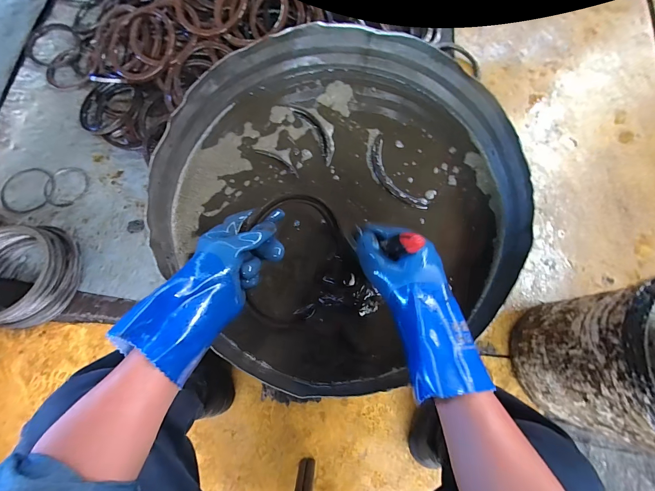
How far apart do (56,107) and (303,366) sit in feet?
3.403

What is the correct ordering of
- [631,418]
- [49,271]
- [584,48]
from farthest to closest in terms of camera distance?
1. [584,48]
2. [49,271]
3. [631,418]

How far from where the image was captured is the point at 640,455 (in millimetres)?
664

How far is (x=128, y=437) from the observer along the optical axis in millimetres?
275

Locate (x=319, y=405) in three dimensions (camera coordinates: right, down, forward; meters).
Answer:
(-0.018, 0.364, 0.723)

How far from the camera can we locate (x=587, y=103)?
3.169 ft

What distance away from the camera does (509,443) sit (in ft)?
0.931

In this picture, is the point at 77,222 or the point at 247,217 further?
the point at 77,222

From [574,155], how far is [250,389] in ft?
3.484

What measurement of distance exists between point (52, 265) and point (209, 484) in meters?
0.576

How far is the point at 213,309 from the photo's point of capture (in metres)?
0.338

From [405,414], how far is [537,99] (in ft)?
3.240

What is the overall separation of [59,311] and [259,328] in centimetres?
52.6

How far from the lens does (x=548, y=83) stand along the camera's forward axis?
100.0 centimetres

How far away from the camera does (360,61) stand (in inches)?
24.06

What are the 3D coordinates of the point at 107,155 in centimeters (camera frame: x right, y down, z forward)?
(-61.0, -25.0, 88.5)

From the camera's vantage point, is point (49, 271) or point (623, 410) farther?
point (49, 271)

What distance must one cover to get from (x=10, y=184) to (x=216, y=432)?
0.838m

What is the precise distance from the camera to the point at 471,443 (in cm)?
29.4

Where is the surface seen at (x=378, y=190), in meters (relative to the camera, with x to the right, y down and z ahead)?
(0.087, -0.095, 0.545)

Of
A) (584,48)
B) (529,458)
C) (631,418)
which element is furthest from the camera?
(584,48)

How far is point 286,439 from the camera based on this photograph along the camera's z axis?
71.0 centimetres

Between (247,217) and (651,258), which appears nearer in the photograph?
(247,217)
